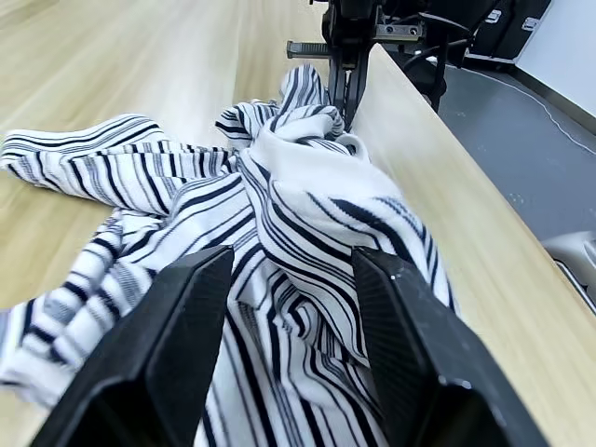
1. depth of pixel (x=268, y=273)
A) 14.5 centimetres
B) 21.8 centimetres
A
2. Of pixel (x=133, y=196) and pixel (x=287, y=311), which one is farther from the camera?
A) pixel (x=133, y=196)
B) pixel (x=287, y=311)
A
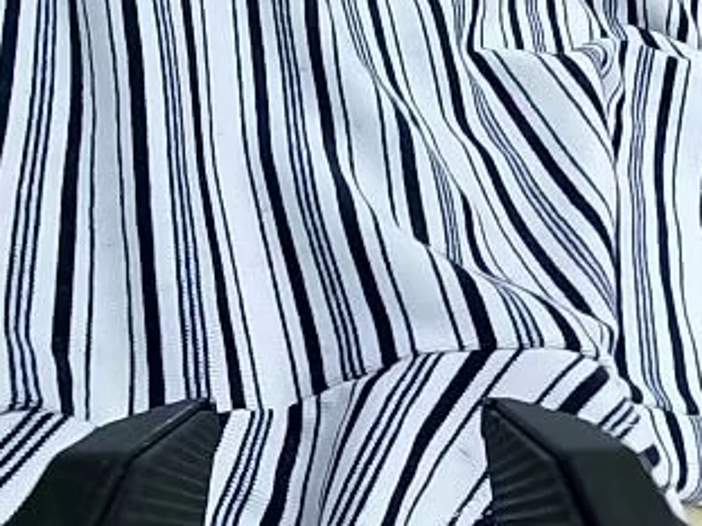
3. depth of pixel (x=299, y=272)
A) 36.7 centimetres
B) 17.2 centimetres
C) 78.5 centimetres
B
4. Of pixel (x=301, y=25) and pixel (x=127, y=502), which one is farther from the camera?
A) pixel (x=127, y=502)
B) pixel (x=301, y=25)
B
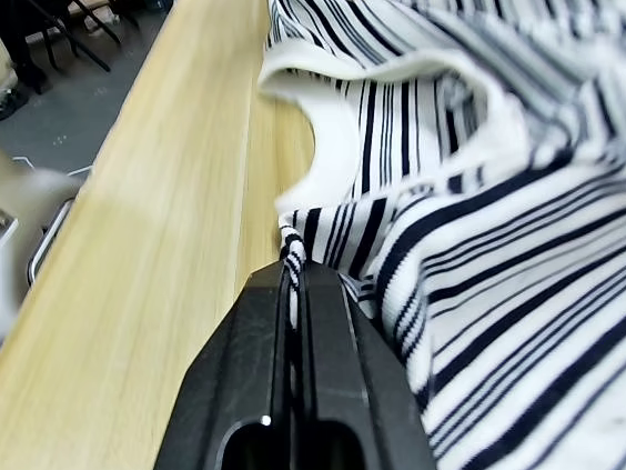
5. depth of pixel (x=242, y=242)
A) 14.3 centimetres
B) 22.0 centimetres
A
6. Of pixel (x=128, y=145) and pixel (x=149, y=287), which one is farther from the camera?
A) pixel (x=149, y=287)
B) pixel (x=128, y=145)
B
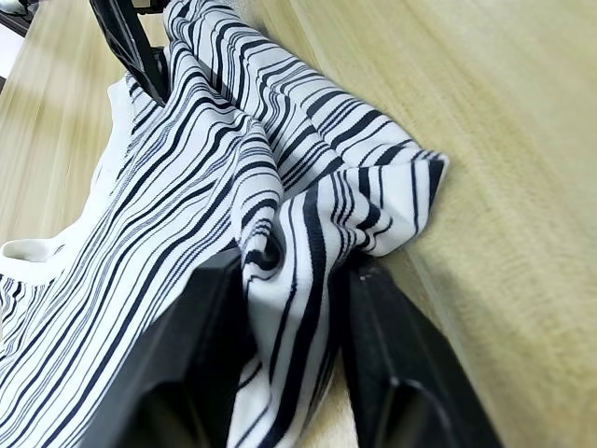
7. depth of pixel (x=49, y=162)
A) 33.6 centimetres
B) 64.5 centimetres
A
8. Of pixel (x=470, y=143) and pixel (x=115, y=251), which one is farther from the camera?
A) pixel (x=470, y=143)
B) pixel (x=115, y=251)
B
